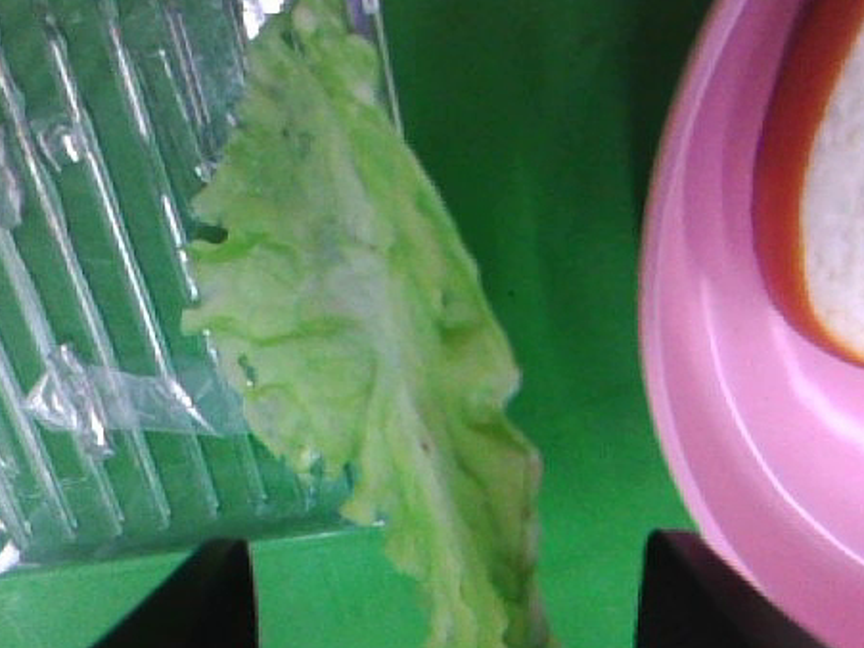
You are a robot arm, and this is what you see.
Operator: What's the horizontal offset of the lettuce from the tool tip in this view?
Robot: 0.015 m to the left
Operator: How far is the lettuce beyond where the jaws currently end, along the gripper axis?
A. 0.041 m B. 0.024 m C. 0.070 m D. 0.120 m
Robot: C
